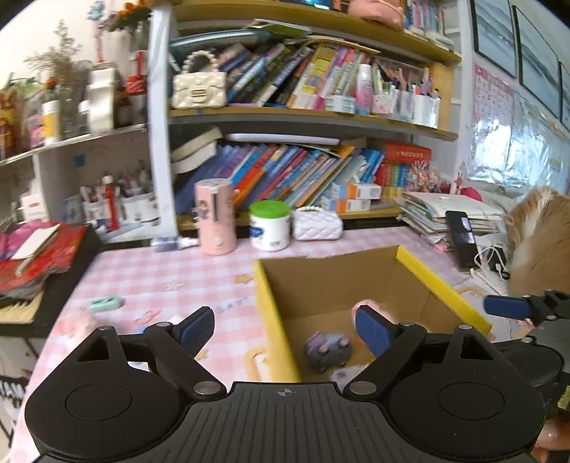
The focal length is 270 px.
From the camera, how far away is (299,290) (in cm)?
40.8

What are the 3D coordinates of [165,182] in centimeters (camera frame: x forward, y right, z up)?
(57.5, -28.7, 15.2)

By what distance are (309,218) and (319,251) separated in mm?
88

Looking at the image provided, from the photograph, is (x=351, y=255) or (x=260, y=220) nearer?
(x=351, y=255)

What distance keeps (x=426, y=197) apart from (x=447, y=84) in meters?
0.448

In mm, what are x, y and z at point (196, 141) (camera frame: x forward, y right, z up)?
(613, -229, 267)

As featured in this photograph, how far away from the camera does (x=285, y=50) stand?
0.564 m

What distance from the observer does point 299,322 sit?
0.422 metres

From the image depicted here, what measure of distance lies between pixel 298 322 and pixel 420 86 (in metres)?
0.770

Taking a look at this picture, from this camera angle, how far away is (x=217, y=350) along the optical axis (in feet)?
1.176

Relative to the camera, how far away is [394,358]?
0.241ft

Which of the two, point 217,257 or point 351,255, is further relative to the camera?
point 217,257

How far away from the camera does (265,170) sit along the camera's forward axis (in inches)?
28.16

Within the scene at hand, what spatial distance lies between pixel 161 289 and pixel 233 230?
0.218 meters

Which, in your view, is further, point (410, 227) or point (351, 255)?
point (410, 227)

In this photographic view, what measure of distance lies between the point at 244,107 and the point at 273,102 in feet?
0.405

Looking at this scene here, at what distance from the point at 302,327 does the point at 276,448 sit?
0.383 metres

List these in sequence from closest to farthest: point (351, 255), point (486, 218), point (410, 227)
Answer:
point (351, 255) < point (486, 218) < point (410, 227)

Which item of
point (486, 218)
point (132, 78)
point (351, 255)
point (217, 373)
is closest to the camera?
point (217, 373)

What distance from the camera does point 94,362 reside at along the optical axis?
0.060 metres

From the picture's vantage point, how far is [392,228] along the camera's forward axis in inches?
31.32

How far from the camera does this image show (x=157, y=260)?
0.573m

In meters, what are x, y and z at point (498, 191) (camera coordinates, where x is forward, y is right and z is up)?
(1.261, 1.336, 0.345)
